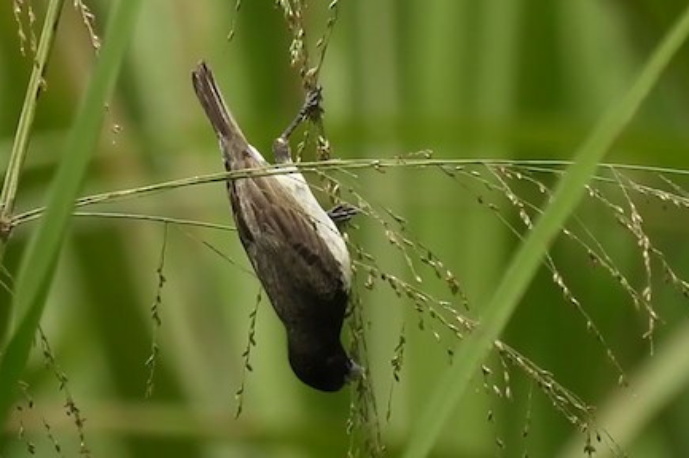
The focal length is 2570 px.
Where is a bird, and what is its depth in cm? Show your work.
Position in the image: (288, 244)
Endpoints: (202, 62), (342, 384)
Apparent span = √((342 - 202)² + (384 - 62)²) = 351 px
True span ≈ 10.6 cm
Depth = focal length · true span / apparent span = 2570 · 10.6 / 351 = 77.6 cm
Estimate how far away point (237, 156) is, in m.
0.777
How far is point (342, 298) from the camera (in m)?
0.785
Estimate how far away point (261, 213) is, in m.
0.769
